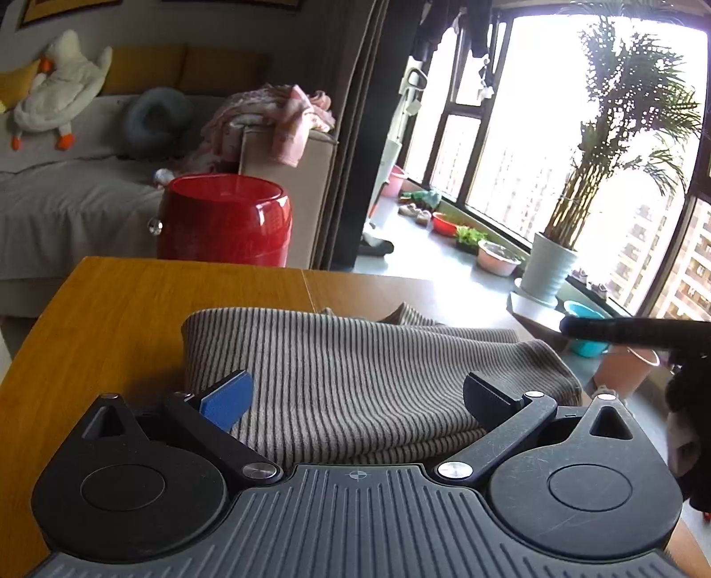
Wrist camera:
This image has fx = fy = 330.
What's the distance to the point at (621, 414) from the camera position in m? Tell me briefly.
Roughly 0.069 m.
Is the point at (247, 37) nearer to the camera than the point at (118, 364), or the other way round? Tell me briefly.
The point at (118, 364), I think.
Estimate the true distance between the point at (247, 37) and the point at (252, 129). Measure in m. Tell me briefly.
My estimate is 0.929 m.
